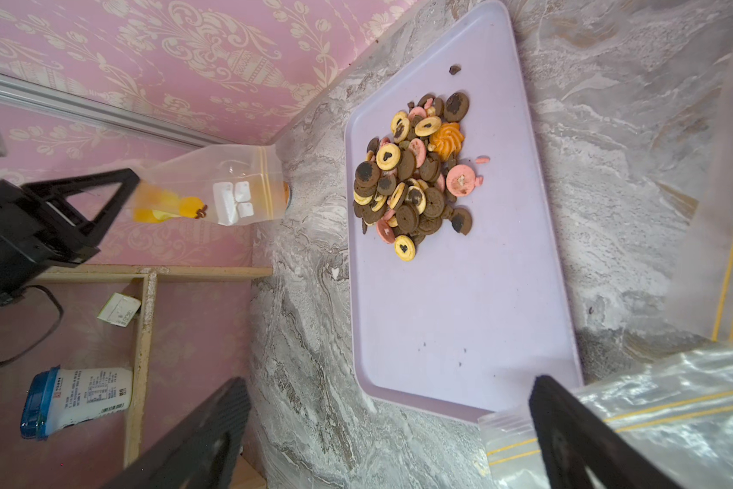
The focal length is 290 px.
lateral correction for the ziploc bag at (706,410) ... right
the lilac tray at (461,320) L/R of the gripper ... right
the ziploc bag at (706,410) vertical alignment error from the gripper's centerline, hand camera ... 2.2 inches down
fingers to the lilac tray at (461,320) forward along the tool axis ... 6.4 inches
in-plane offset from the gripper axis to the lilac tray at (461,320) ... 2.9 inches right, 4.8 inches down
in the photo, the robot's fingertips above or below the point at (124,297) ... below
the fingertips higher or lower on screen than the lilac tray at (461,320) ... lower
